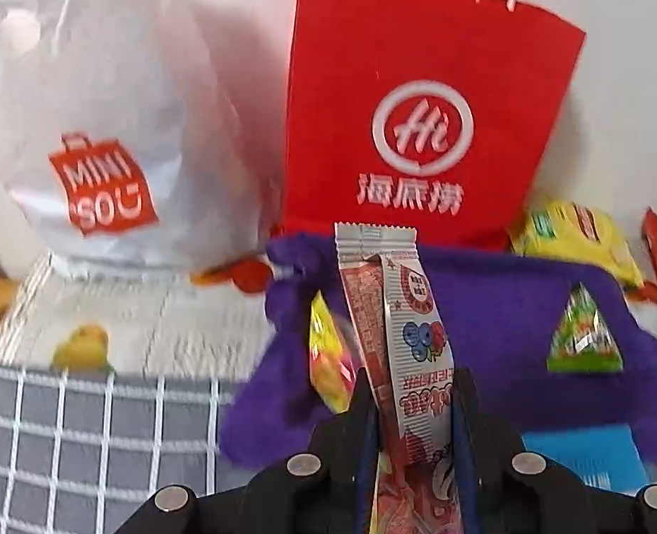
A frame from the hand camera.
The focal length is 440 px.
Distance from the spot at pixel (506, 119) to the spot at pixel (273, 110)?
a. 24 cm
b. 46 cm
a

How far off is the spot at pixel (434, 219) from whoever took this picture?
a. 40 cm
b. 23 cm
a

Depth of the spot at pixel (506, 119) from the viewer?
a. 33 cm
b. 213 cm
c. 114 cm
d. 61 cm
a

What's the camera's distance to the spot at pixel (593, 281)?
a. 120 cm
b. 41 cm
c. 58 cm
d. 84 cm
b

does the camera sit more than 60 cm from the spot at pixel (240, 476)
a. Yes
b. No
b

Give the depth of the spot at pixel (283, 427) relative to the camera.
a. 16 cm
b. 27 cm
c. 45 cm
b

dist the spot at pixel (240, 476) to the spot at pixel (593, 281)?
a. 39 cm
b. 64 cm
a

